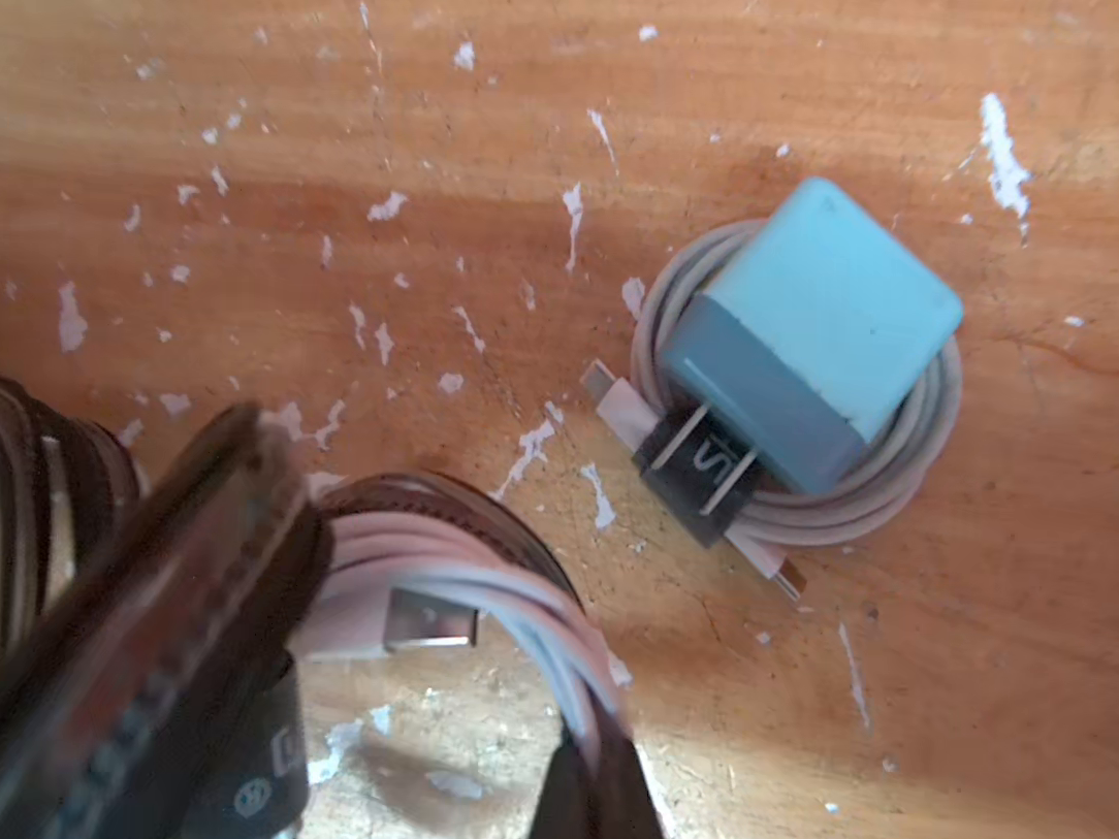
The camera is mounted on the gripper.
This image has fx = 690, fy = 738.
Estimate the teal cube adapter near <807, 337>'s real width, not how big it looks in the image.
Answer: 0.046 metres
